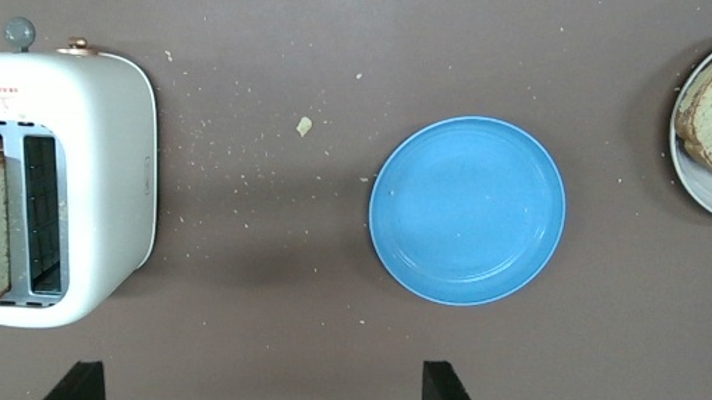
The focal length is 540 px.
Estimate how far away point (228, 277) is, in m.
0.598
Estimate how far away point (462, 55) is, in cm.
54.6
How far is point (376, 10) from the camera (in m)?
0.541
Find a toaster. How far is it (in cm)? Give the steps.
Location: (69, 112)
Edge pixels: (45, 52), (45, 326)
Apparent size = 326 - 52 = 274 px
True size ≈ 22.0 cm
Depth = focal length × true size / apparent size = 540 × 22.0 / 274 = 43.4 cm
